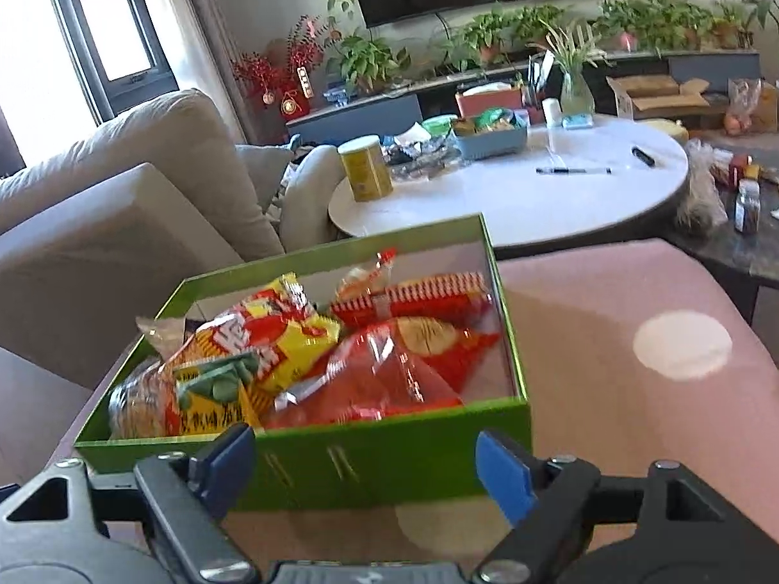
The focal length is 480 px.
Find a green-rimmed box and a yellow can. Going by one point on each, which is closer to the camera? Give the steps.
Green-rimmed box: at (416, 455), depth ≈ 21.7 cm
Yellow can: at (362, 155), depth ≈ 88.4 cm
Compare the depths: 21.7 < 88.4
Closer to the camera: green-rimmed box
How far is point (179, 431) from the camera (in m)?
0.271
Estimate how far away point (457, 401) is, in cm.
22.1
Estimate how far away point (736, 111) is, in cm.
164.2
